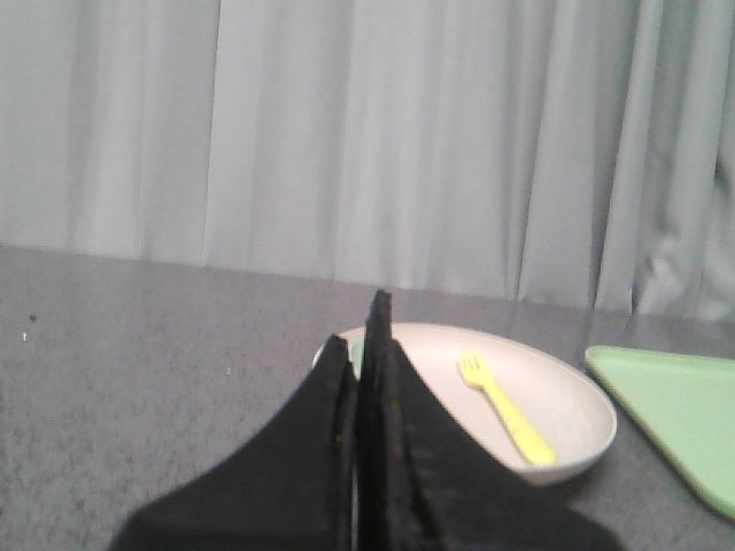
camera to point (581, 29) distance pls 71.9 cm
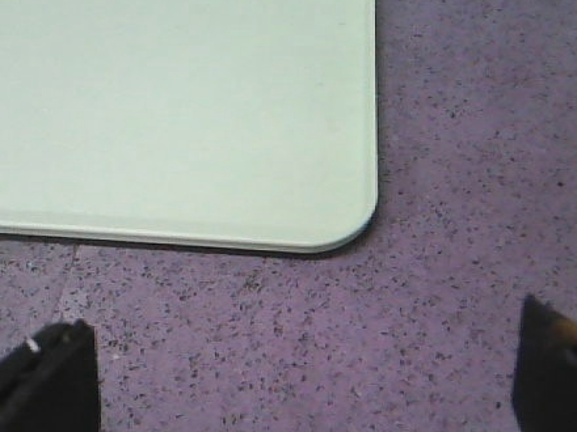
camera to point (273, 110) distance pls 36.5 cm
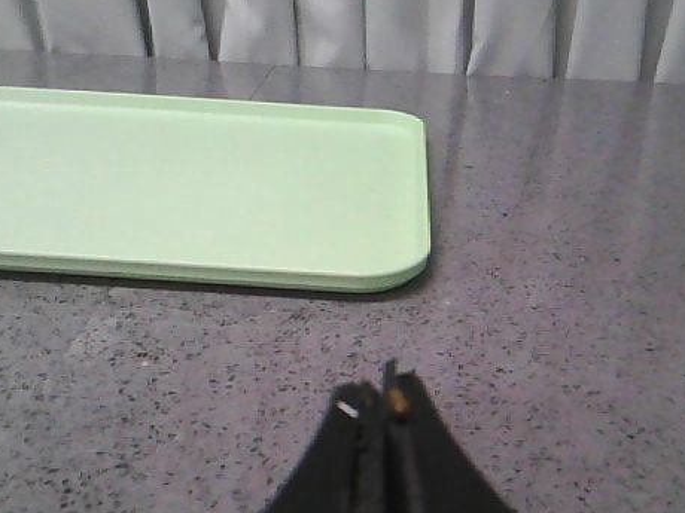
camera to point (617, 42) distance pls 70.8 cm
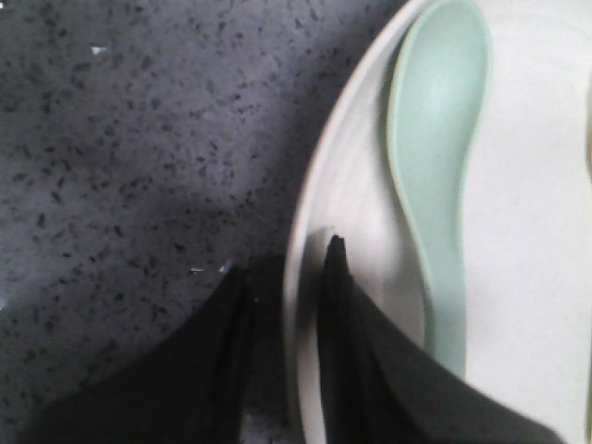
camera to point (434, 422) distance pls 6.2 cm
